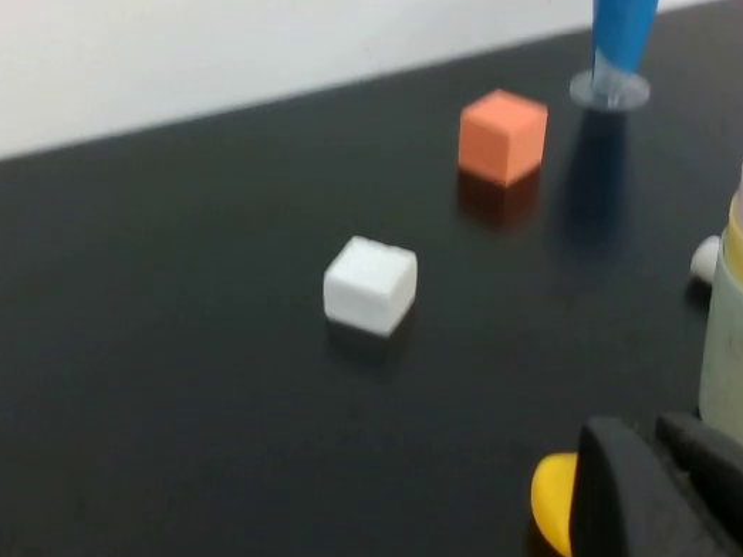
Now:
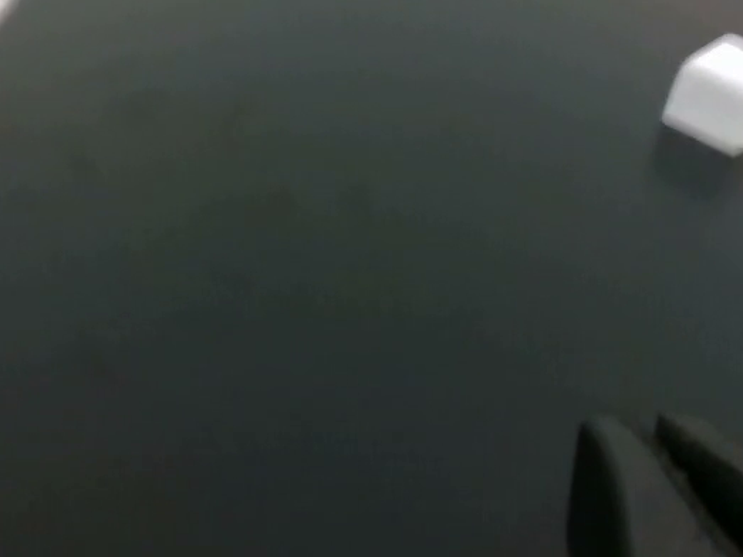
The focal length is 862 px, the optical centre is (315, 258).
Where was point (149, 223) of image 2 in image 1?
out of view
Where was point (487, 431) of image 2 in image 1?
out of view
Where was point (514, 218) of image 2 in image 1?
[220, 469]
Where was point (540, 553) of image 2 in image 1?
out of view
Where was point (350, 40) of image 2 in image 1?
[41, 307]
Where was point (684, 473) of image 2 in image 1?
on the gripper
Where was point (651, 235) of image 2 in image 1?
[333, 448]
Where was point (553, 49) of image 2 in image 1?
[226, 262]
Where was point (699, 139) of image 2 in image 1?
[357, 329]
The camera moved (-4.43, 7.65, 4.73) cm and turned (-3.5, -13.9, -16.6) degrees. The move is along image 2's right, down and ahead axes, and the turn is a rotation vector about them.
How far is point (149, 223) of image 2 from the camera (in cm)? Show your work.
In image 1: out of view, so can't triangulate
Estimated depth ≈ 29.8 cm
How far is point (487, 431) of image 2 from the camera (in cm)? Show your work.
In image 1: out of view, so can't triangulate
Estimated depth ≈ 23.3 cm
